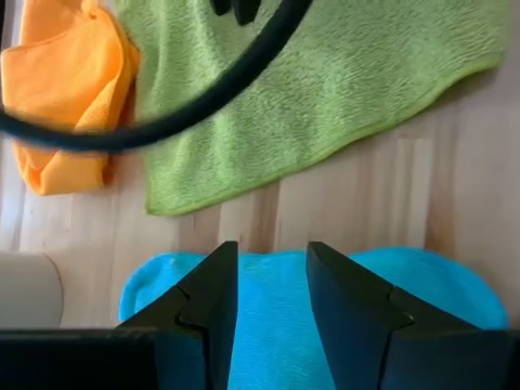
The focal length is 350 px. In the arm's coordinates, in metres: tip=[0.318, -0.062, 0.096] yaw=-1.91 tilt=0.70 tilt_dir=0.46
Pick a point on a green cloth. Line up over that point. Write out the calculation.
Green cloth: pixel (377, 53)
Where the gripper would land: (360, 249)
Gap right in the image: about 0.016 m
Gap up in the image: about 0.112 m
Image right, in the arm's axes = (cos(yaw), sin(yaw)) = (cos(-1.91), sin(-1.91)) = (-0.333, -0.943)
Image up, in the arm's axes = (-sin(yaw), cos(yaw)) = (0.943, -0.333)
Move = gap right * image right + gap up * image up = 0.016 * (-0.333, -0.943) + 0.112 * (0.943, -0.333) = (0.100, -0.052) m
Goal = tip + move = (0.318, -0.062) + (0.100, -0.052) = (0.418, -0.114) m
Length of the move = sqrt(0.100^2 + (-0.052)^2) = 0.113 m
Already lined up (within 0.02 m)? 0.113 >= 0.02, so no
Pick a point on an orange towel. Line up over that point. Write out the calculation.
Orange towel: pixel (68, 70)
Where the gripper would land: (360, 249)
Gap right in the image: about -0.235 m
Gap up in the image: about 0.152 m
Image right, in the arm's axes = (cos(yaw), sin(yaw)) = (cos(-1.91), sin(-1.91)) = (-0.333, -0.943)
Image up, in the arm's axes = (-sin(yaw), cos(yaw)) = (0.943, -0.333)
Move = gap right * image right + gap up * image up = -0.235 * (-0.333, -0.943) + 0.152 * (0.943, -0.333) = (0.222, 0.171) m
Goal = tip + move = (0.318, -0.062) + (0.222, 0.171) = (0.540, 0.109) m
Length of the move = sqrt(0.222^2 + 0.171^2) = 0.280 m
Already lined up (within 0.02 m)? 0.280 >= 0.02, so no
